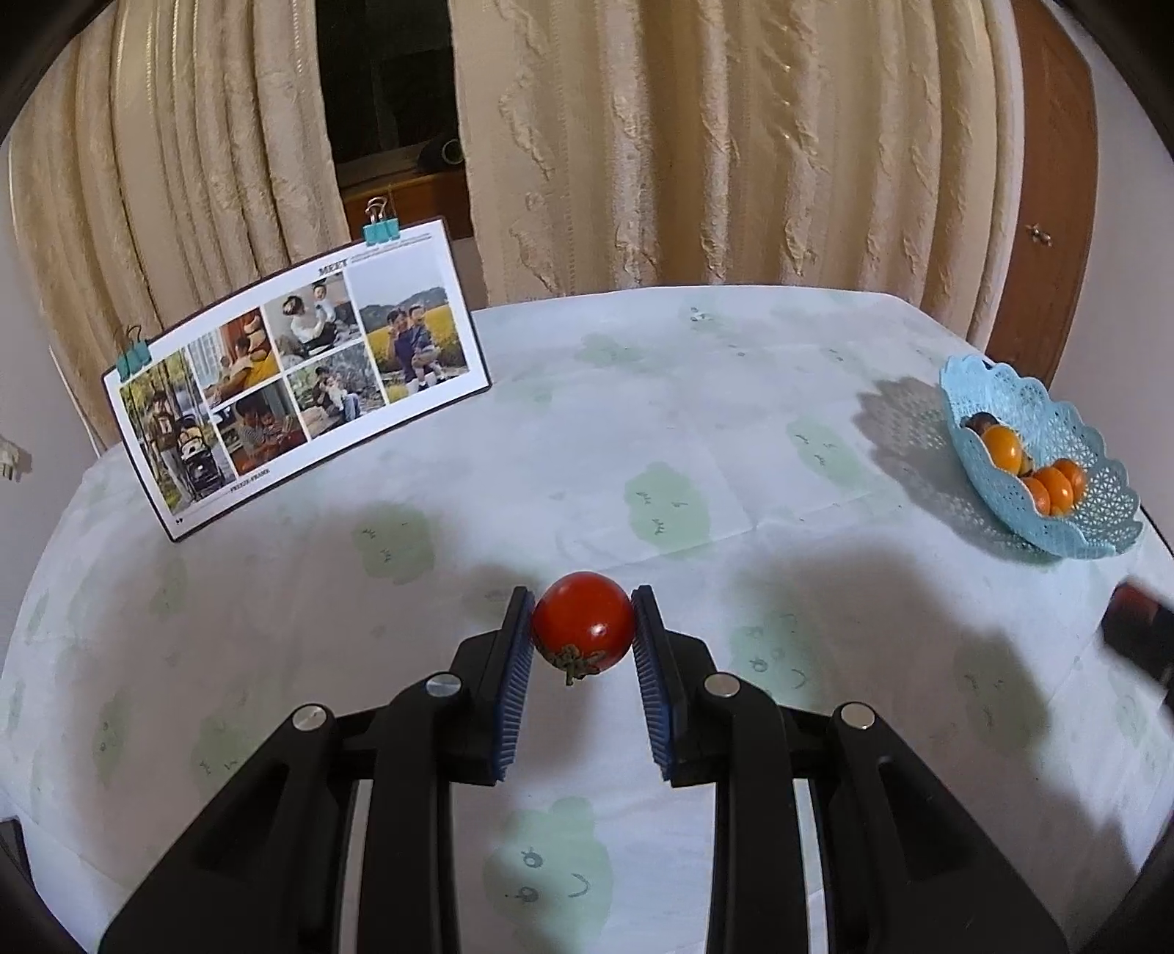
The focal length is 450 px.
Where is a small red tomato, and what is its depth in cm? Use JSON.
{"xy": [585, 621], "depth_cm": 11.0}
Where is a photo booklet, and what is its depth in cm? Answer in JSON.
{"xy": [352, 343], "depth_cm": 28.4}
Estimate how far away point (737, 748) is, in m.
0.062
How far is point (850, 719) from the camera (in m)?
0.063
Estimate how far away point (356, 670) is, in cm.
18.0
